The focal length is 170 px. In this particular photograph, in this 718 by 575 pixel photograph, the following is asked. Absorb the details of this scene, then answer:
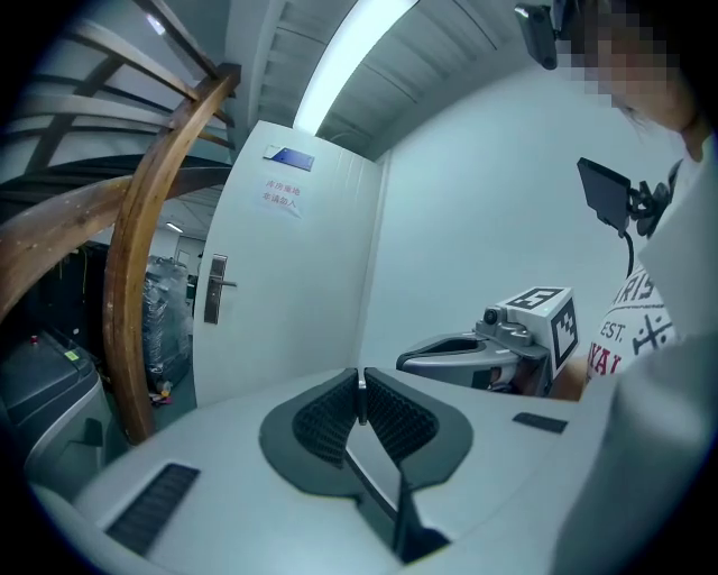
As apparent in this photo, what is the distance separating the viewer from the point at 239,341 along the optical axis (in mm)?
750

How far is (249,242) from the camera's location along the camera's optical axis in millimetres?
763

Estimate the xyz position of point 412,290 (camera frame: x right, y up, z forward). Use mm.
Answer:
(244, -7, 755)

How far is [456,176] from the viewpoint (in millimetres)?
614

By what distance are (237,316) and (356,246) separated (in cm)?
76.7

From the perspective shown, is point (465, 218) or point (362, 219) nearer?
point (465, 218)

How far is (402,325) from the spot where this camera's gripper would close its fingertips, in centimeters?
69.9

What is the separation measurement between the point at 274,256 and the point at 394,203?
2.418ft

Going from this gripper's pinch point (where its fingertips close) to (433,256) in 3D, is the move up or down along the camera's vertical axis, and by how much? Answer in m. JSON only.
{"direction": "up", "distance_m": 0.192}

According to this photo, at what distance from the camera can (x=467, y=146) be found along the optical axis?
0.56m

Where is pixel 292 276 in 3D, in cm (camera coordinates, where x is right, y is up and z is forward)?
(-35.4, 6.4, 86.3)

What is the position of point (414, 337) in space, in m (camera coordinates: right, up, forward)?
(0.243, -0.213, 0.705)

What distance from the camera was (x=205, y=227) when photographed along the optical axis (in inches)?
100.80

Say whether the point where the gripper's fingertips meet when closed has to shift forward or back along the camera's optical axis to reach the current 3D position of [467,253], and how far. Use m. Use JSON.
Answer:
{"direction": "forward", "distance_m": 0.454}

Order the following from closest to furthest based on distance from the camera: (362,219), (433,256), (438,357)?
(438,357), (433,256), (362,219)

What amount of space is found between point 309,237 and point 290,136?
682 millimetres

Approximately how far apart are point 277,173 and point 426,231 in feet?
2.83

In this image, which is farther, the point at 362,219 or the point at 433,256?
the point at 362,219

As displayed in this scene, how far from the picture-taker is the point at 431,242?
700 mm

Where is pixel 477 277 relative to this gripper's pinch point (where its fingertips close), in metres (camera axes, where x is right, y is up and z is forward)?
(0.407, 0.092, 0.414)

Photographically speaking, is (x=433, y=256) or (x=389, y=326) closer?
(x=433, y=256)

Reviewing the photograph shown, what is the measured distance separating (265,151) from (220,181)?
120.0cm

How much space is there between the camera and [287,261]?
0.85 metres

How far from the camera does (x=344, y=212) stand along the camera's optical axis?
97.5 centimetres

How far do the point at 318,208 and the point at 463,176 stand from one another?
0.76m

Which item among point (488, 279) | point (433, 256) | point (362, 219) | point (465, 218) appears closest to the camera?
point (488, 279)

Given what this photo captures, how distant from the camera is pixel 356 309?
3.365ft
